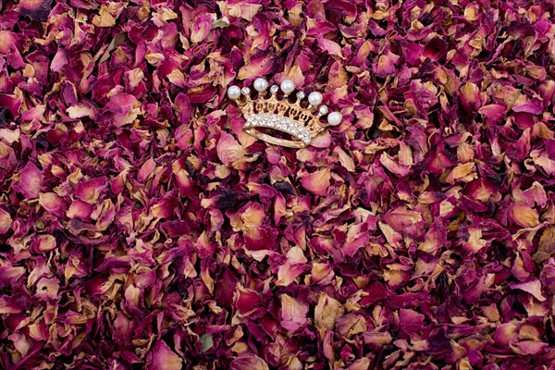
Q1. longest dimension the crown base band at pixel column 276, row 140
A1. 2.7 centimeters.

Q2. Give the true size of the crown at pixel column 282, row 113 along its longest axis.
A2. 4.9 centimeters.

Q3. Need the crystal-studded band at pixel column 279, row 125's length.
A3. 2.9 centimeters.

Q4. How far off is the crown at pixel column 282, row 113 from whoever took this picture?
A4. 47.1 centimeters.

Q5. Measure the straight-line distance from the crown base band at pixel column 276, row 140 to the crown at pixel column 282, row 113.
A5. 1.2 centimeters.

